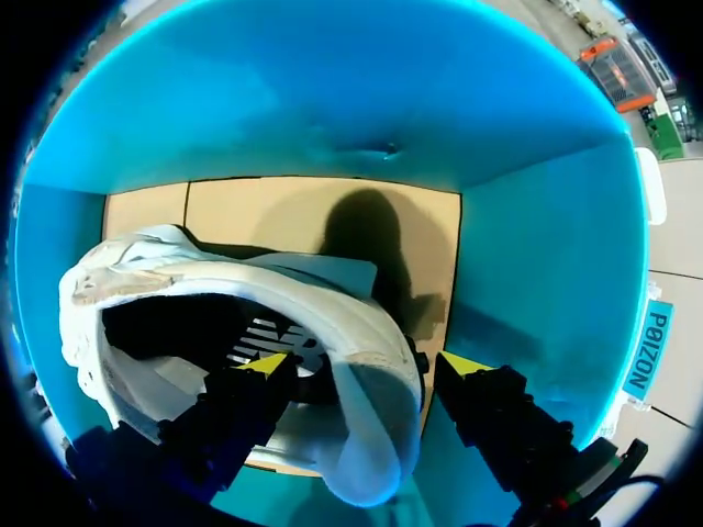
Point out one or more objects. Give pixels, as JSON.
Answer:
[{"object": "heel collar", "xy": [379, 363]}]

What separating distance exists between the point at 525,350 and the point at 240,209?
0.629 feet

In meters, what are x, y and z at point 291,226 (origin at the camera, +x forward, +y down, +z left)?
(0.147, -0.029, 0.050)

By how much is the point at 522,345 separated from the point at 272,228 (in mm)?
163

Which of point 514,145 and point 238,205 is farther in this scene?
point 238,205

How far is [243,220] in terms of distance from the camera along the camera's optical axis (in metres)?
0.14

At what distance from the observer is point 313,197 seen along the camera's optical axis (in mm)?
147

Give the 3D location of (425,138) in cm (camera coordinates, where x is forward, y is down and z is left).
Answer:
(8.4, -5.5, -2.5)

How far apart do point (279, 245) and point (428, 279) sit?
0.11 meters

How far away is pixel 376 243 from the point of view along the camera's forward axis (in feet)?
0.51

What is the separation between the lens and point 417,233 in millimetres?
158

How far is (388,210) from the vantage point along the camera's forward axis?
15.4 cm

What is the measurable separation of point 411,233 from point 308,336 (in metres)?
0.10

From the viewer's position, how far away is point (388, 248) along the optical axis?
0.514 feet

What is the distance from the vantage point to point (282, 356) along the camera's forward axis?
9.4 centimetres

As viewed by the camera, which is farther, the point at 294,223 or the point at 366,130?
the point at 294,223

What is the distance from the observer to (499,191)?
113 mm

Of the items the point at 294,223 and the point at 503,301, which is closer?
the point at 503,301
